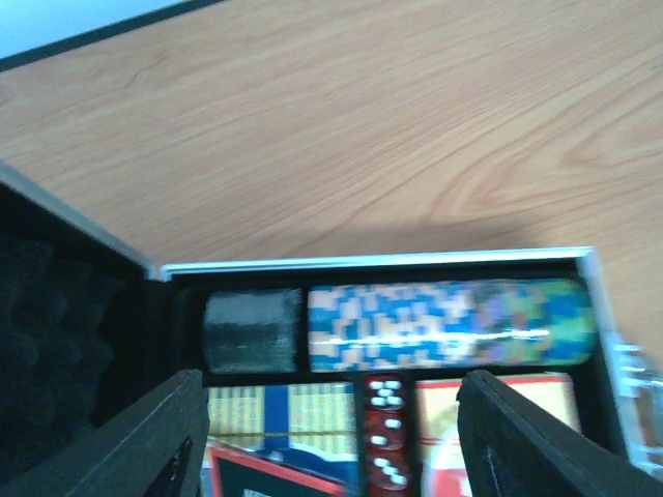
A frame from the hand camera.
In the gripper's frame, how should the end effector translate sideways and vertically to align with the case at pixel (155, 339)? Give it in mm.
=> left: 77mm; down: 37mm
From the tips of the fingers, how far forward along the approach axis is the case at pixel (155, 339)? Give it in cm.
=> 7.1cm
